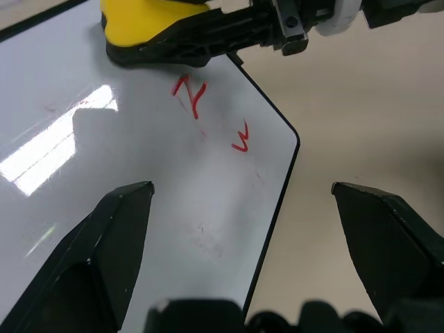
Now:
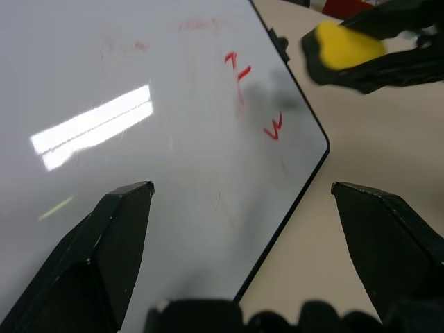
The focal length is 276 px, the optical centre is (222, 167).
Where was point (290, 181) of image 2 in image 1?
[268, 188]
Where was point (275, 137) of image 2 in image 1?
[245, 149]
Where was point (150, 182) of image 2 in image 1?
on the gripper
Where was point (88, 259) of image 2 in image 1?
on the gripper
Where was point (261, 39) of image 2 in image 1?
hidden
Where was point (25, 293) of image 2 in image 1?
on the gripper
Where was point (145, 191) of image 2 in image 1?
on the gripper
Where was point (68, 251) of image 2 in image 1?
on the gripper
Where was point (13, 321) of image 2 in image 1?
on the gripper
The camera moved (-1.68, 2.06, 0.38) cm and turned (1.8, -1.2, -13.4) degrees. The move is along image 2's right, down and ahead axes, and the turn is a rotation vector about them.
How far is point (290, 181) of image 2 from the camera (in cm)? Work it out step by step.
Match in image 1: (268, 188)
Lens distortion: small
With the camera's turn undone = (268, 188) rotated by (-1.8, 1.2, 13.4) degrees = (267, 208)
Shift in y = 208 − 181 = 27 px
Pixels from centre = 208 − 167 = 41 px
Depth = (focal length × move down − pixels from centre × move ahead) ÷ shift = (276 × 2.06 − 41 × 0.38) ÷ 27 = (568.56 − 15.58) ÷ 27 = 552.98 ÷ 27 = 20.5 cm
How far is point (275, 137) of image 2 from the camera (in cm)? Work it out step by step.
Match in image 1: (245, 149)
Lens distortion: small
With the camera's turn undone = (245, 149) rotated by (-1.8, 1.2, 13.4) degrees = (253, 164)
Shift in y = 164 − 137 = 27 px
Pixels from centre = 164 − 167 = -3 px
Depth = (focal length × move down − pixels from centre × move ahead) ÷ shift = (276 × 2.06 − (-3) × 0.38) ÷ 27 = (568.56 − (-1.14)) ÷ 27 = 569.7 ÷ 27 = 21.1 cm
